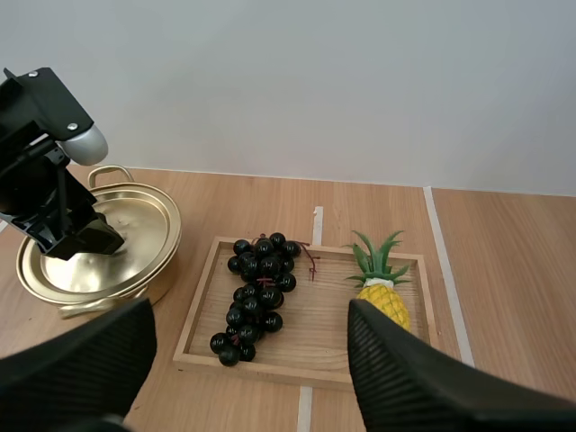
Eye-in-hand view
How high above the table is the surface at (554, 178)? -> Its height is 0.03 m.
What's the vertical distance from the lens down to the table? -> It's 0.37 m up.
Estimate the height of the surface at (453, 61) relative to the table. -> It's 0.19 m up.
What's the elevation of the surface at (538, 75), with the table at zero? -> It's 0.18 m up.
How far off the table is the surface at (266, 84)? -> Its height is 0.16 m.
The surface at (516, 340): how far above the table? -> It's 0.00 m up.
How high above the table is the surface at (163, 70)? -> It's 0.17 m up.
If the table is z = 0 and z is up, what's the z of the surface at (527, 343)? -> It's 0.00 m up.
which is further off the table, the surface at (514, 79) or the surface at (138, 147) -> The surface at (514, 79) is higher.
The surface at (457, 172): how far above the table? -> It's 0.03 m up.
